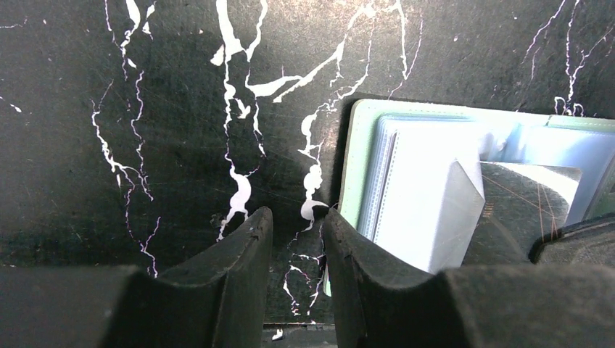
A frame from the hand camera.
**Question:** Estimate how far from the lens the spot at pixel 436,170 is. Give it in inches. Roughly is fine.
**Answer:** 6 inches.

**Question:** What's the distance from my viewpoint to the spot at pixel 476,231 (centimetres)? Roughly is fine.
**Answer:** 16 centimetres.

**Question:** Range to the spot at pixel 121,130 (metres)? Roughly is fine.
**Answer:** 0.12 metres.

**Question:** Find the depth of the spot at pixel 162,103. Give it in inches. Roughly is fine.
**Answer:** 5 inches.

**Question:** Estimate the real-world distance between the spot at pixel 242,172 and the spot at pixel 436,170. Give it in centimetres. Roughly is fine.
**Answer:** 9 centimetres.

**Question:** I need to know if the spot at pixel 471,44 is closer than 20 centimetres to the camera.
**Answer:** Yes.

